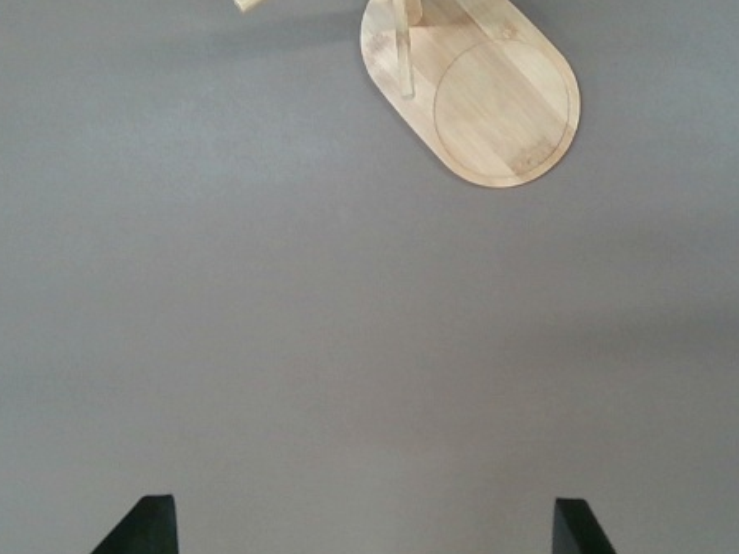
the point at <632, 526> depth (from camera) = 62 cm
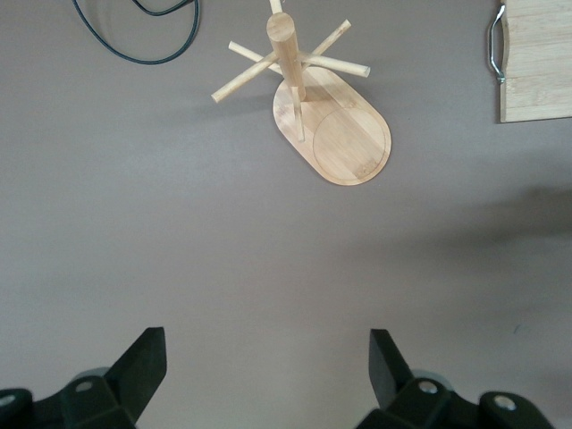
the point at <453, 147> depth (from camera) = 57 cm
